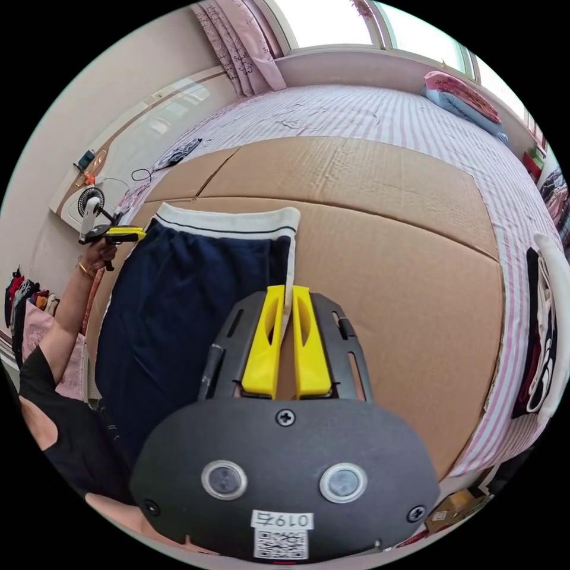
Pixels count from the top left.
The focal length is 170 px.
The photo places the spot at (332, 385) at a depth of 61 millimetres.
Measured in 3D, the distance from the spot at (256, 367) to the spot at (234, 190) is 364 millimetres.
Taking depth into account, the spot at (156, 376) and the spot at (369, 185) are 484 millimetres apart.
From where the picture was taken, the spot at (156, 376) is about 211 millimetres away.
